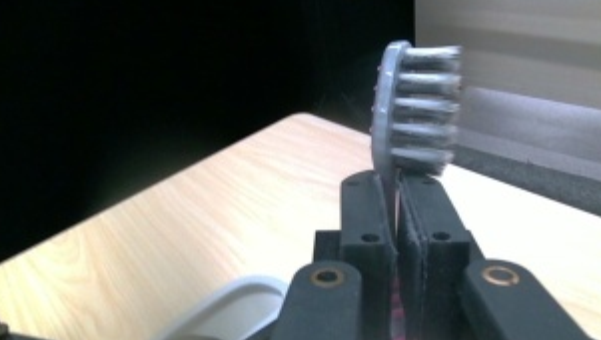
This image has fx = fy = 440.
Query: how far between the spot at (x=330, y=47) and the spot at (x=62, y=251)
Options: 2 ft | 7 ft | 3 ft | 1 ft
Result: 3 ft
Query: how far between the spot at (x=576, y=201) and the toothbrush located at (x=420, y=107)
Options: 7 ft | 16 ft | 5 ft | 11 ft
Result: 5 ft
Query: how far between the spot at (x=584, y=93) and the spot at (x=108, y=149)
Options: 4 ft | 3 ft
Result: 4 ft
